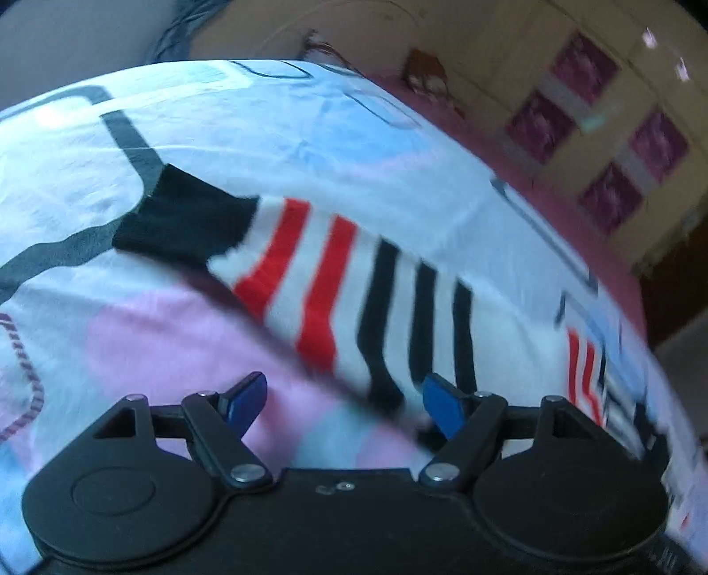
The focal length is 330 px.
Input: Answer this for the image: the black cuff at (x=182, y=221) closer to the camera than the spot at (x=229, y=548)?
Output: no
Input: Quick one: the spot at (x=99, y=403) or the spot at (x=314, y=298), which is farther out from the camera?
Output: the spot at (x=314, y=298)
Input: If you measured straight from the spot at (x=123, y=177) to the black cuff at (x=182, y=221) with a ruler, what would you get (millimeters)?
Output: 64 mm
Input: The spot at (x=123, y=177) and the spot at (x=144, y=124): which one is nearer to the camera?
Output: the spot at (x=123, y=177)
